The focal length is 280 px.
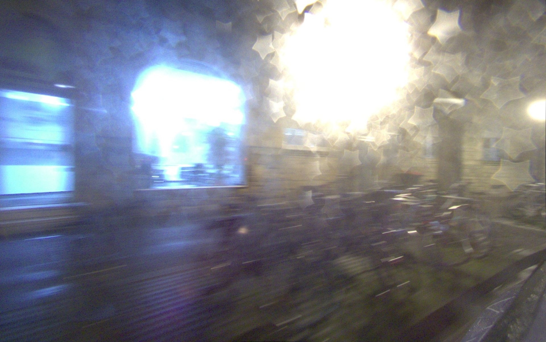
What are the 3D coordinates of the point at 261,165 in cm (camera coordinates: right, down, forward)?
(-22, -7, 815)

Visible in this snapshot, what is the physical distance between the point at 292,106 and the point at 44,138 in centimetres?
630

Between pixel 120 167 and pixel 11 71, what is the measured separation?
2.36m

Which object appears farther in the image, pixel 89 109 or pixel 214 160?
pixel 214 160

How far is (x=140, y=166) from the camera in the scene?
6.34 meters

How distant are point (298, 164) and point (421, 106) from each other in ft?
20.6

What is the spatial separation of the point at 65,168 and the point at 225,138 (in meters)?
3.56

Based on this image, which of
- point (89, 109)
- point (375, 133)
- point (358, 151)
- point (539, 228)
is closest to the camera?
point (89, 109)

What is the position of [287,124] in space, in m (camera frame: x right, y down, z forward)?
(0.57, -1.30, 8.87)

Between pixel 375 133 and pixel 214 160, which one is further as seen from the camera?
pixel 375 133

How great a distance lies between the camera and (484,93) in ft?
39.8

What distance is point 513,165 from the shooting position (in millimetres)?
13199

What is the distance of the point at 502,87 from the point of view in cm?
1301

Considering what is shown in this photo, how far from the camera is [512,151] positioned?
44.2 feet

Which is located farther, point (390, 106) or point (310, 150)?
point (390, 106)

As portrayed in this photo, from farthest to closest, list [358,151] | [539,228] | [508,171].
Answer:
[508,171] → [358,151] → [539,228]

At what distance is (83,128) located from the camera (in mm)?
5560

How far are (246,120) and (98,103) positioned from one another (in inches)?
141

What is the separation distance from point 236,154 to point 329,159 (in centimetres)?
335

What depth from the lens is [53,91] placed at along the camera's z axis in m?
5.38

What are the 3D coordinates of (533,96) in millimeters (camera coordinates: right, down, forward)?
(12489, -3243, 13372)

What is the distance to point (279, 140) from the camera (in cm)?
854

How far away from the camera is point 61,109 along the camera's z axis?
5.50 m
